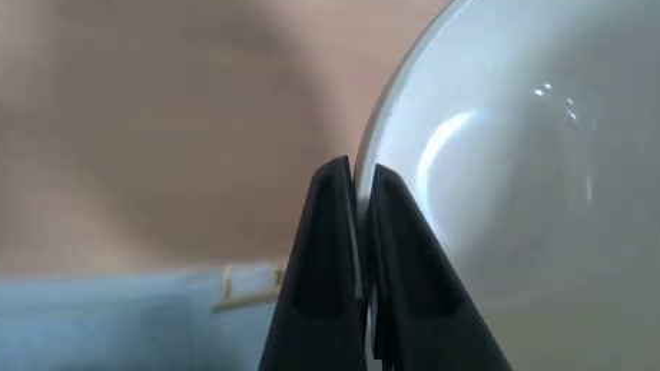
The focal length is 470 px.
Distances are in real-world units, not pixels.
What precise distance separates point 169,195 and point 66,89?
2.04 inches

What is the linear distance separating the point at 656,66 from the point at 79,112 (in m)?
0.19

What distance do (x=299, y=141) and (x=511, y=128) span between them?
9.9cm

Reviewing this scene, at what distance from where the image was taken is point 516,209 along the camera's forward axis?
0.17 meters

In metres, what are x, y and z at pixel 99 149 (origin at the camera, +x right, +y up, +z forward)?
(-0.082, 0.013, 0.164)

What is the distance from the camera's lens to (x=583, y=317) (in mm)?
158

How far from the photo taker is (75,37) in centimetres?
17.3

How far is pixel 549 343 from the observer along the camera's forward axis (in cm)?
15.4

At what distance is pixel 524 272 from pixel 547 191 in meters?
0.03

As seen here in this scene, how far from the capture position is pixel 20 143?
149mm

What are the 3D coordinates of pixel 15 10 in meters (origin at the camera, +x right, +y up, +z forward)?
(-0.112, 0.062, 0.162)

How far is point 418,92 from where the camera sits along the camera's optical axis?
0.14m

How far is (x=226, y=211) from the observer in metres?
0.19

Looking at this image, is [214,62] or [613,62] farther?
[214,62]

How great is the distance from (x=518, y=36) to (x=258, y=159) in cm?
11.4

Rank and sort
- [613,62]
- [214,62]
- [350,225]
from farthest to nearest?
1. [214,62]
2. [613,62]
3. [350,225]

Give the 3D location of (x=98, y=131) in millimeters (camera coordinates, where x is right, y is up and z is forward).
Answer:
(-84, 20, 166)

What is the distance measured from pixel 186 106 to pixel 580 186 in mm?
155

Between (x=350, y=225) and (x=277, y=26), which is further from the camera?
(x=277, y=26)

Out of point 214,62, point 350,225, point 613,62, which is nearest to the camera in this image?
point 350,225

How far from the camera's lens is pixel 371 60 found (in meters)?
0.28

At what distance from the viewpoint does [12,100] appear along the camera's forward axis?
0.498 ft

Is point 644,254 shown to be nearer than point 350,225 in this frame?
No
